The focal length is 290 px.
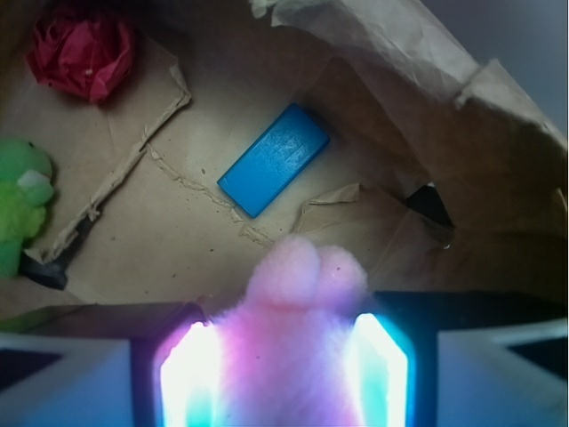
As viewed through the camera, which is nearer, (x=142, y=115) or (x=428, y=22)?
(x=428, y=22)

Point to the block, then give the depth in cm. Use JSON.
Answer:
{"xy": [273, 159], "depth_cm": 17.8}

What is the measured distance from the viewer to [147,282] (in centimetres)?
18.9

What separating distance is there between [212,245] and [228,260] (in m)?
0.013

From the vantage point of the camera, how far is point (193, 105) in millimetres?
188

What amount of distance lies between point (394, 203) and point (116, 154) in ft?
0.597

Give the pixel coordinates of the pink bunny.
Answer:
(298,357)

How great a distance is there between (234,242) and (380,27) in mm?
138

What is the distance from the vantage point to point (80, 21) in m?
0.168

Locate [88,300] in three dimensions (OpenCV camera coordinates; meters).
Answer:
(-0.120, 0.055, 0.188)

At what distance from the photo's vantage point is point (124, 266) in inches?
7.41

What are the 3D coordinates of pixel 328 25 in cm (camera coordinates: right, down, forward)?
(2.1, -7.0, 10.3)

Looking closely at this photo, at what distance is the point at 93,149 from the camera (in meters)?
0.192

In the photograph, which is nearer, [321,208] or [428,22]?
[428,22]

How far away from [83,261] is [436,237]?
225 millimetres

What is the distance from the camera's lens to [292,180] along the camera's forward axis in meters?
0.182

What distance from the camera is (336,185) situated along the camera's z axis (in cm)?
18.7

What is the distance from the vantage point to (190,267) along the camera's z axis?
0.189 meters
